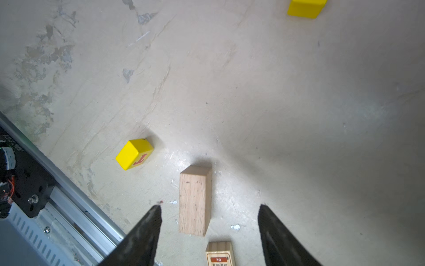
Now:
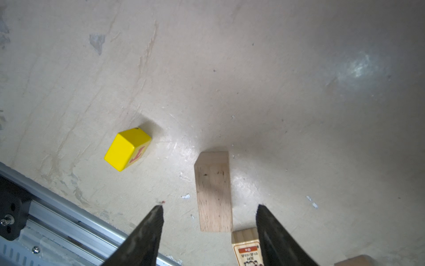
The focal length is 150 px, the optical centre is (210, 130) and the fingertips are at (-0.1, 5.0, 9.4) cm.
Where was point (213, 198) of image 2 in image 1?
[192, 203]
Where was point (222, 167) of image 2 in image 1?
[201, 178]
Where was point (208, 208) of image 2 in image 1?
[186, 211]
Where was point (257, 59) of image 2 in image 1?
[239, 98]
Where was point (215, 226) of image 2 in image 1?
[190, 228]
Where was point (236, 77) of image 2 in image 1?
[222, 110]
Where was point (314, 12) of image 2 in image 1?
[283, 70]
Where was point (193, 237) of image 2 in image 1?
[174, 242]
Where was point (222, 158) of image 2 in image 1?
[204, 171]
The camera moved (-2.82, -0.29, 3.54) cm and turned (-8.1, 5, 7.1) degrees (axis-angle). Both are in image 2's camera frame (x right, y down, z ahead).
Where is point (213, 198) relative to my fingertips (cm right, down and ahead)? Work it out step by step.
Match in image 1: (192, 203)
Lens distortion: small, but non-square pixels can throw off triangulation
Estimated depth ~ 12.6 cm
Right of the camera ~ 0.3 cm
Down from the camera ~ 5.3 cm
From the fingertips = (right, down, depth) - fingertips = (0.3, 5.3, 12.6) - (-0.1, 5.0, 9.4) = (0.4, 0.3, 3.2) cm
Would closing now pinch that exact spot? no
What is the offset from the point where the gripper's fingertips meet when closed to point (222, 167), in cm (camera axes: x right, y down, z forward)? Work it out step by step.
Match in image 1: (201, 178)
Lens distortion: small
With the camera's turn undone = (201, 178) rotated by (8.1, -5, -7.1) degrees = (193, 157)
Parallax in x = 193 - 222 = -29 px
Pixels from centre = 193 - 210 = -17 px
Depth = (focal length * move right - pixels from centre * move ahead) / parallax = (150 * (-2.82) - (-17) * 3.54) / (-29) = (-423 - (-60.18)) / (-29) = -362.82 / (-29) = 12.5 cm
Right of the camera ~ 1.0 cm
Down from the camera ~ 2.9 cm
From the fingertips = (right, down, depth) - fingertips = (1.0, 2.9, 12.5) - (-0.1, 5.0, 9.4) = (1.1, -2.1, 3.1) cm
Would closing now pinch that exact spot? no
